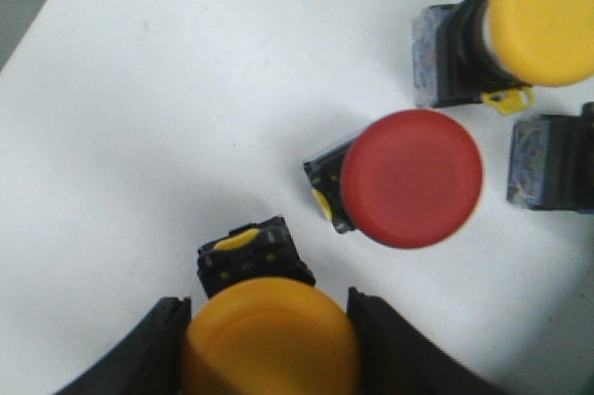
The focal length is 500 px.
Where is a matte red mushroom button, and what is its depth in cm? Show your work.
Position in the image: (410, 177)
Endpoints: (369, 125), (438, 242)
Size in pixels = √((438 − 369)² + (242 − 125)²) = 136 px
Real size ≈ 3.7 cm
Depth = focal length × real size ÷ size in pixels = 500 × 3.7 ÷ 136 = 13.6 cm
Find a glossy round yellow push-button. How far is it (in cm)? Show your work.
Position in the image: (268, 377)
Endpoints: (182, 366), (357, 366)
Size in pixels = 357 − 182 = 175 px
Real size ≈ 3.8 cm
Depth = focal length × real size ÷ size in pixels = 500 × 3.8 ÷ 175 = 10.9 cm
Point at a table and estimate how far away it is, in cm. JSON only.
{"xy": [144, 146], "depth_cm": 20.2}
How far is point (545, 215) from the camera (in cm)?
21.5
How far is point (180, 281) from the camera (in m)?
0.210
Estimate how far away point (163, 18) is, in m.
0.196
